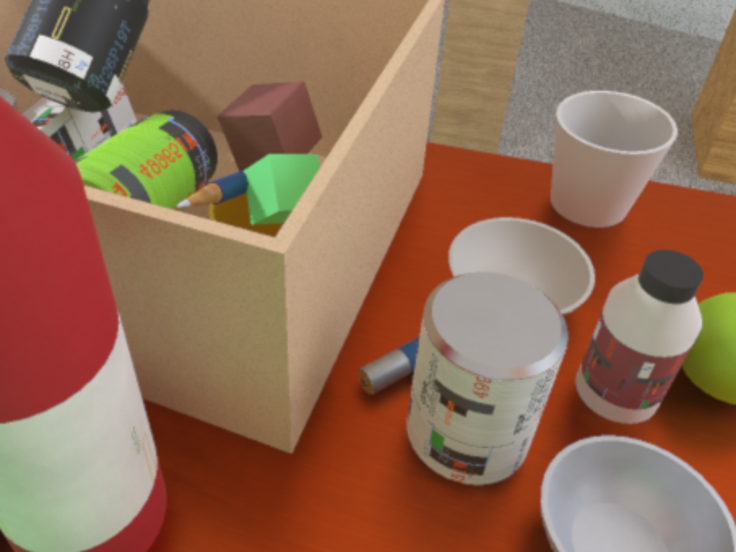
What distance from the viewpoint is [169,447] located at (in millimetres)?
444

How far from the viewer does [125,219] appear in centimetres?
34.8

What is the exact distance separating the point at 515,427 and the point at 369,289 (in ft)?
0.595

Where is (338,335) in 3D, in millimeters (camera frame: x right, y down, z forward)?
(-21, 40, 488)

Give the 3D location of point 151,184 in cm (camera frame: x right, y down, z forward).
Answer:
(-13.6, -5.7, 43.9)

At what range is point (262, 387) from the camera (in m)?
0.408

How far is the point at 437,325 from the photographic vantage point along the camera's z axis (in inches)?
15.01

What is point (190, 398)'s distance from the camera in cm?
44.5

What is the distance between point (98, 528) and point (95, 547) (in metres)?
0.017

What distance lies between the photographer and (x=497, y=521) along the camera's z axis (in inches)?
16.82

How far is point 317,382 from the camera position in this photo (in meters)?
0.464

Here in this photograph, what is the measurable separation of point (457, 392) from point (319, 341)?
0.315 feet

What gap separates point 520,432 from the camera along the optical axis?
40.7 cm
